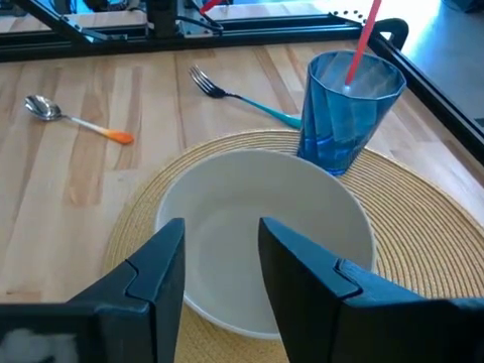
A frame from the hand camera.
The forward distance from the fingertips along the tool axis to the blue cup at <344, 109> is 208mm.
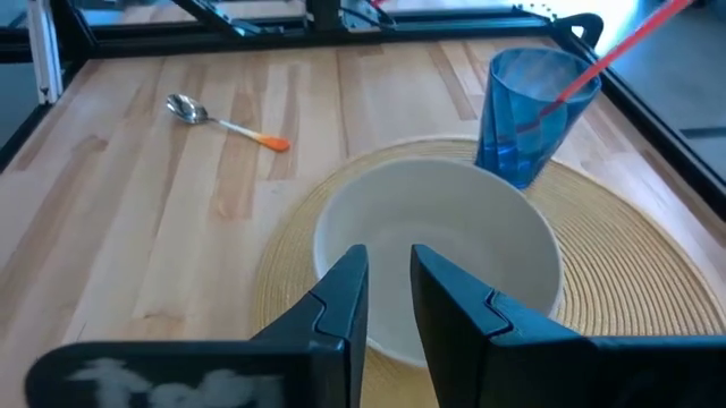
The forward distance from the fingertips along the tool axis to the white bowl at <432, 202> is 209mm.
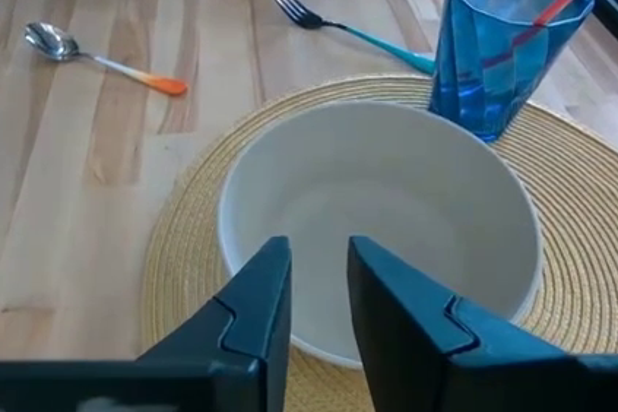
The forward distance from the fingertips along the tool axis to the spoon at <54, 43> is 350mm.
